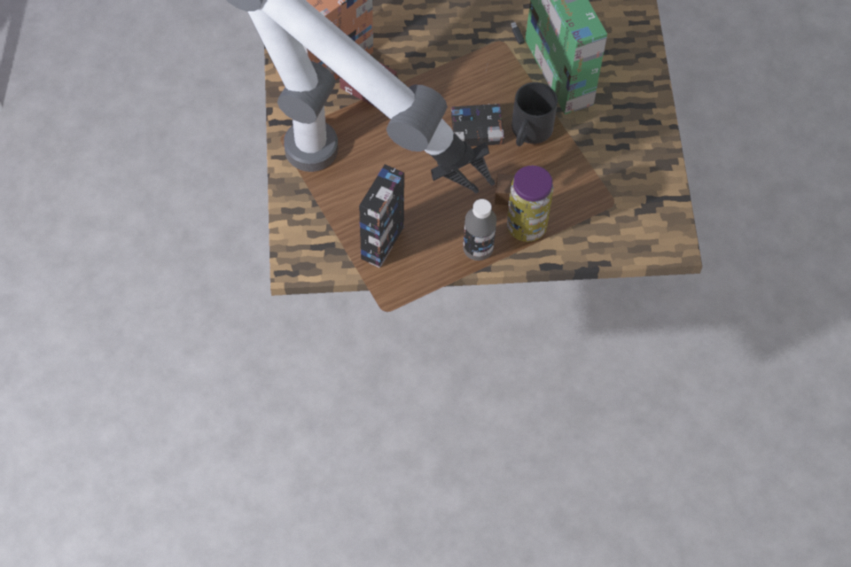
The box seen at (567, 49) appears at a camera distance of 2.83m.
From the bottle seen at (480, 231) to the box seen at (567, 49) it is 0.38m.
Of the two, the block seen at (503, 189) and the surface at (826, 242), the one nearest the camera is the block seen at (503, 189).
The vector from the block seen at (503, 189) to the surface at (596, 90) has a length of 0.27m.
